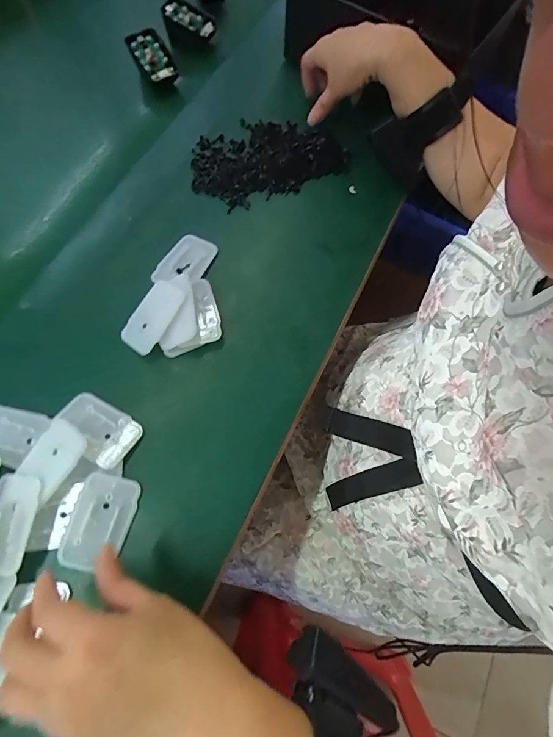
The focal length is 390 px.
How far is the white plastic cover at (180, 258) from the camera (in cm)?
40.8
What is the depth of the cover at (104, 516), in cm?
30.3
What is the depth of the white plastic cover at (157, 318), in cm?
36.0
